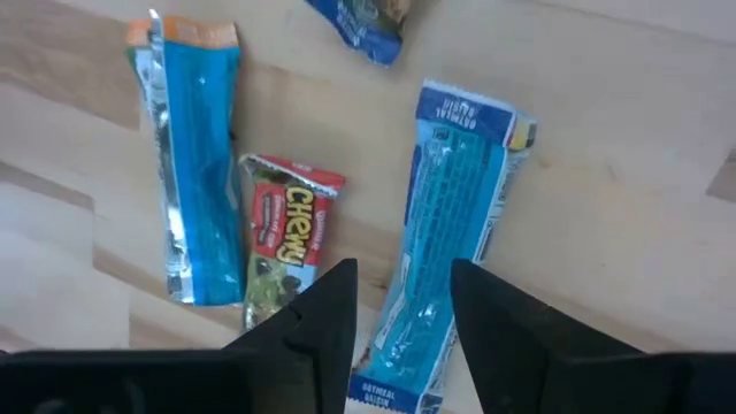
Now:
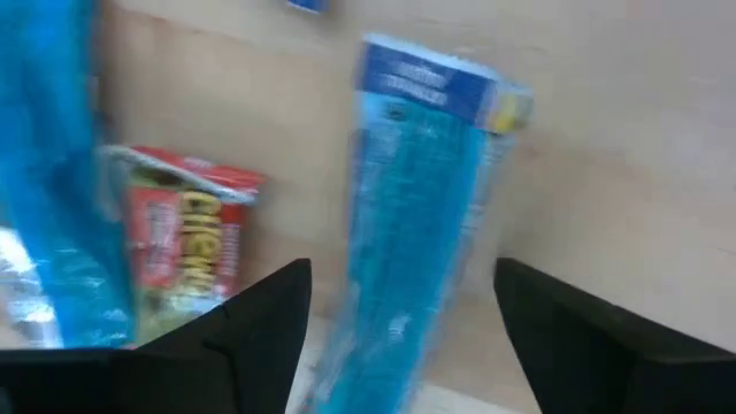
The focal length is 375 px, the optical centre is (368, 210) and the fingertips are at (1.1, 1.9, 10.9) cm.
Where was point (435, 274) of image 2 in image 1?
[465, 251]
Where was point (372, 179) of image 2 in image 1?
[421, 181]
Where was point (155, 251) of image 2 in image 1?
[265, 229]
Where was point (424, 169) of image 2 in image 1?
[459, 173]
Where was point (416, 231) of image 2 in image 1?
[453, 218]
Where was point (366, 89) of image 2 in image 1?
[420, 117]
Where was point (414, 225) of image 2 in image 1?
[451, 214]
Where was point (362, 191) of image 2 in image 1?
[416, 187]
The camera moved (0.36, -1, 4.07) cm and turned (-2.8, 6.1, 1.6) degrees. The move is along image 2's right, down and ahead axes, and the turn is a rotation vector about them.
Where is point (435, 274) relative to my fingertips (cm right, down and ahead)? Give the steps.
Match in image 1: (465, 251)
Lens distortion: small
Corrected for the turn = (465, 251) rotated by (2.8, -6.1, -1.6) degrees = (424, 230)
Parallax in y = 230 − 274 = -44 px
Pixels from centre = 230 − 210 = 20 px
Depth = (focal length × move down − pixels from centre × move ahead) ÷ parallax = (375 × (-1) − 20 × 4.07) ÷ (-44) = (-375 − 81.4) ÷ (-44) = -456.4 ÷ (-44) = 10.4 cm
Right of the camera = (x − centre x) × depth ÷ focal length = (435 − 368) × 10.4 ÷ 375 = 1.9 cm
Down from the camera = (y − centre y) × depth ÷ focal length = (274 − 210) × 10.4 ÷ 375 = 1.8 cm
Offset = (right, down, depth) − fingertips = (1.9, 1.8, 10.4) − (1.1, 1.9, 10.9) = (0.8, -0.1, -0.5) cm
Would closing now pinch that exact spot? yes
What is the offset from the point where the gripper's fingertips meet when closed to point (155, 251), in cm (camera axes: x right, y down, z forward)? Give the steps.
Match in image 1: (265, 229)
Lens distortion: small
Corrected for the turn = (265, 229) rotated by (2.8, -6.1, -1.6) degrees = (221, 215)
Parallax in x = 221 − 155 = 66 px
Pixels from centre = 221 − 368 = -147 px
Depth = (focal length × move right − pixels from centre × move ahead) ÷ parallax = (375 × 0.36 − (-147) × 4.07) ÷ 66 = (135 − (-598.29)) ÷ 66 = 733.29 ÷ 66 = 11.1 cm
Right of the camera = (x − centre x) × depth ÷ focal length = (155 − 368) × 11.1 ÷ 375 = -6.3 cm
Down from the camera = (y − centre y) × depth ÷ focal length = (251 − 210) × 11.1 ÷ 375 = 1.2 cm
Offset = (right, down, depth) − fingertips = (-6.3, 1.2, 11.1) − (1.1, 1.9, 10.9) = (-7.4, -0.7, 0.2) cm
Would closing now pinch that exact spot? no
